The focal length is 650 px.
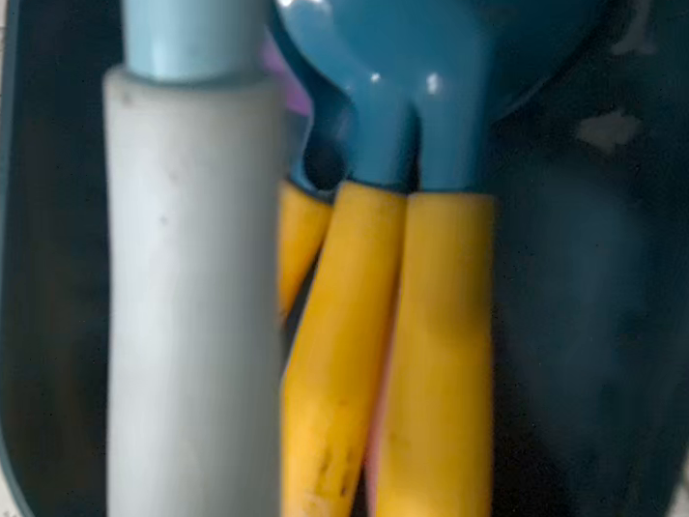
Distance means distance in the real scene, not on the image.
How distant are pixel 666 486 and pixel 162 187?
9.2 centimetres

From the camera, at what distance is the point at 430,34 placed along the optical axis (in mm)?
137

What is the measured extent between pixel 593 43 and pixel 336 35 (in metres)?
0.064

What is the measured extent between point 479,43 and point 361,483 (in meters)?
0.102

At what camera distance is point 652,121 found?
16.6 cm

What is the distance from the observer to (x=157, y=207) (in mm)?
69

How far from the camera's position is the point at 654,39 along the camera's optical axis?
164mm

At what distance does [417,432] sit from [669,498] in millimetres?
44

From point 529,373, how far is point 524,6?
0.277 feet

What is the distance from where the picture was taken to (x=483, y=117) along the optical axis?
140 mm

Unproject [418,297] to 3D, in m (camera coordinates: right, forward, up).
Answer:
(0.014, 0.140, -0.008)

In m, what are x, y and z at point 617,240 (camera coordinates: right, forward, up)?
(0.062, 0.170, 0.004)

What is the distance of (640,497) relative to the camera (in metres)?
0.114

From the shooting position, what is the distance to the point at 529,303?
0.586ft

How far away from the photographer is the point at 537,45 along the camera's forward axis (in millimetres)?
147

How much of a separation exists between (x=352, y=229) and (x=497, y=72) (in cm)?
4.1

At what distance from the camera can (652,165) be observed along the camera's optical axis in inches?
6.55

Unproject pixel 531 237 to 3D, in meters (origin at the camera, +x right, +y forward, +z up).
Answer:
(0.045, 0.177, 0.005)
